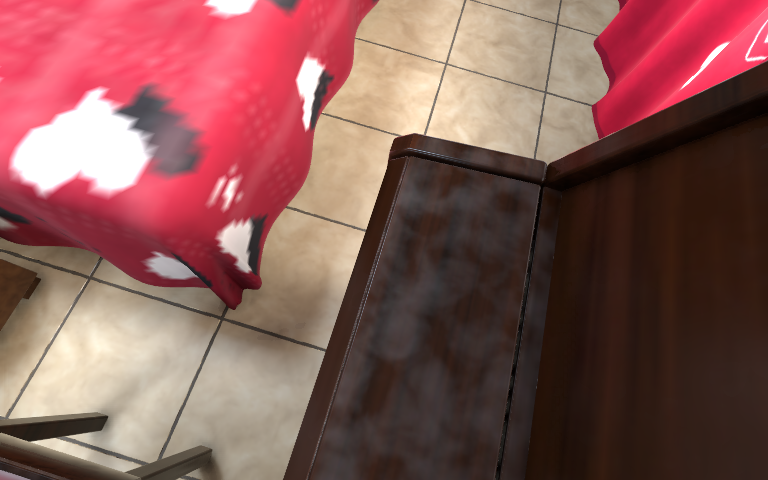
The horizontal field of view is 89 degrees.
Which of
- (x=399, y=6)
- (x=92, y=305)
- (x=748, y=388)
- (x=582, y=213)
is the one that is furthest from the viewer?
(x=399, y=6)

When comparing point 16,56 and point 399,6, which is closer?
point 16,56

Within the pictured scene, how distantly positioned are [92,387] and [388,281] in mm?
1004

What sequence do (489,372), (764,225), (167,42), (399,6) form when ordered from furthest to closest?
(399,6) → (167,42) → (489,372) → (764,225)

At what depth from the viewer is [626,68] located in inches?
52.29

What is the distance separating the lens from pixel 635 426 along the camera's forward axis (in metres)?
0.273

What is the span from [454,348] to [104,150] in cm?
66.1

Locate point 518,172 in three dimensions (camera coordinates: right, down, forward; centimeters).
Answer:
(14.9, -7.5, 43.6)

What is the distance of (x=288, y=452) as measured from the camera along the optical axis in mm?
974

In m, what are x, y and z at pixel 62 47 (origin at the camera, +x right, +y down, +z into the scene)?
(-0.592, -0.355, 0.725)

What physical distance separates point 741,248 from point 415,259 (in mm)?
248

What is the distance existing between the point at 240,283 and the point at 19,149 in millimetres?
515

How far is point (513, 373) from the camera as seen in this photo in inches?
14.34

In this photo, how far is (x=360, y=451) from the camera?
13.16 inches

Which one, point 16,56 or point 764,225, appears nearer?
point 764,225

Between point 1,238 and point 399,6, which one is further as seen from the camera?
point 399,6

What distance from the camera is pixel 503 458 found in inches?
13.17

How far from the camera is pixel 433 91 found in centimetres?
142.2

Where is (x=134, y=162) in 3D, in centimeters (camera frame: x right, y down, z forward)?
(-41.6, -12.9, 65.7)

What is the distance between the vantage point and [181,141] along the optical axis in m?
0.679

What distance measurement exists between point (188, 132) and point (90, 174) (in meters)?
0.166

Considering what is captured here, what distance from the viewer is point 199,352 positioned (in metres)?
1.040

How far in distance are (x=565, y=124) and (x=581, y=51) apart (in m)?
0.379
